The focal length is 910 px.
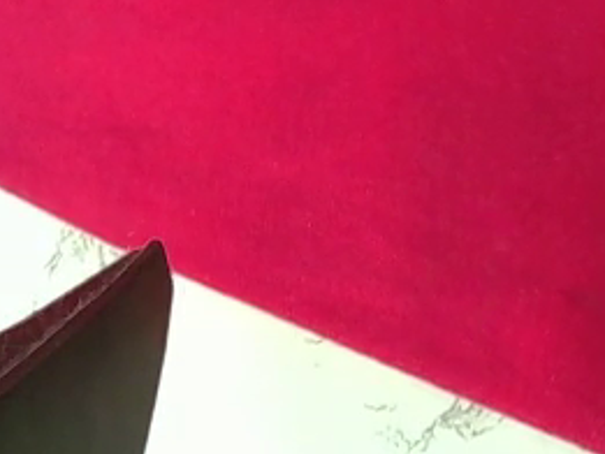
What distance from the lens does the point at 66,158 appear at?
1.067 feet

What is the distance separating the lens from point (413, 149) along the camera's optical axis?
0.682ft

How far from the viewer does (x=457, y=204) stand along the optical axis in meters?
0.200

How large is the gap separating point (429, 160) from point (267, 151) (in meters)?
0.056

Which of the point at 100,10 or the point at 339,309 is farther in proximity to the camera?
the point at 100,10

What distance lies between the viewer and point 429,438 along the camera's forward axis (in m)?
0.218

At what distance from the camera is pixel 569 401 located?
18.6 centimetres

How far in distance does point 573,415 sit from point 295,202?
91 millimetres

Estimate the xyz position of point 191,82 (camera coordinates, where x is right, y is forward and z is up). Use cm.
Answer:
(-3.2, 26.6, 4.2)

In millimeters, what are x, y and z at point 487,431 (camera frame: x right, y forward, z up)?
(42, 204, -46)

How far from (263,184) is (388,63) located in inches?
2.21

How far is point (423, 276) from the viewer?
0.211m

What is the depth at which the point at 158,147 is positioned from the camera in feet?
0.925

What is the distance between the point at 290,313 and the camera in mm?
247

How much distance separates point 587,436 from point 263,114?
11.8cm

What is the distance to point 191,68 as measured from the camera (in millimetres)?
266

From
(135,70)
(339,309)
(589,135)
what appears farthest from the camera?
(135,70)

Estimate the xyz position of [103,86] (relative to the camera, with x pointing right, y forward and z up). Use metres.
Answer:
(-0.064, 0.301, 0.046)

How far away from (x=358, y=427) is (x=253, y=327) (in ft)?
0.147

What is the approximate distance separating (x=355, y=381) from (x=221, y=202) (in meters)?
0.065

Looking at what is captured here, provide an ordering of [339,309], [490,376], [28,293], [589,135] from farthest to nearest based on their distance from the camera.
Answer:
[28,293] > [339,309] > [490,376] > [589,135]

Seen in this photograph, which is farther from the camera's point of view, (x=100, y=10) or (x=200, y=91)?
(x=100, y=10)

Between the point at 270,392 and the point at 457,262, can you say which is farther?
the point at 270,392
